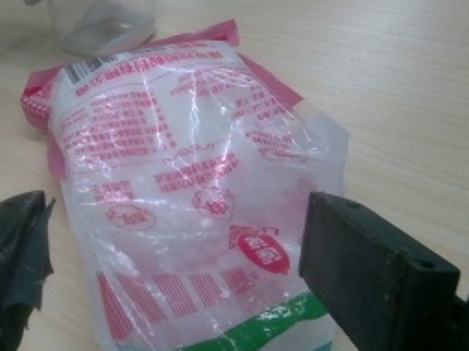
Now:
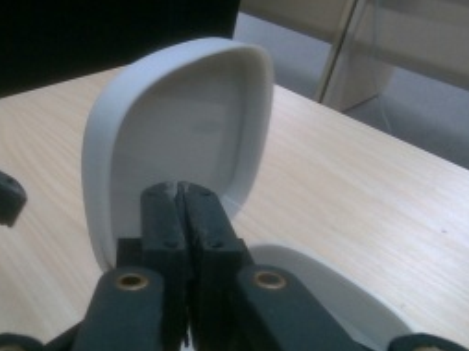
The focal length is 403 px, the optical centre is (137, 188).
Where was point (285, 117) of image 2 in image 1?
out of view
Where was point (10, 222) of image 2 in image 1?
moved
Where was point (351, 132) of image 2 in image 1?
out of view
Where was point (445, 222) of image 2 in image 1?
out of view
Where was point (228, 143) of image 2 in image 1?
out of view
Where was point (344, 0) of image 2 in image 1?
out of view
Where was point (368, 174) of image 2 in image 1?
out of view
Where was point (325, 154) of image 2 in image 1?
out of view
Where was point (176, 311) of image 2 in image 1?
on the gripper
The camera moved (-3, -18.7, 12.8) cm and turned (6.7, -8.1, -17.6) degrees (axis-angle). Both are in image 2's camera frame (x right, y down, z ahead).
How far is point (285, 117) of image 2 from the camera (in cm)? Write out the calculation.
Same point in image 1: out of view, so can't triangulate
Estimated depth ~ 45.3 cm
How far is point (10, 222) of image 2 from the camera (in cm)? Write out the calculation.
Same point in image 1: it moved, so can't triangulate
Estimated depth ~ 19.5 cm
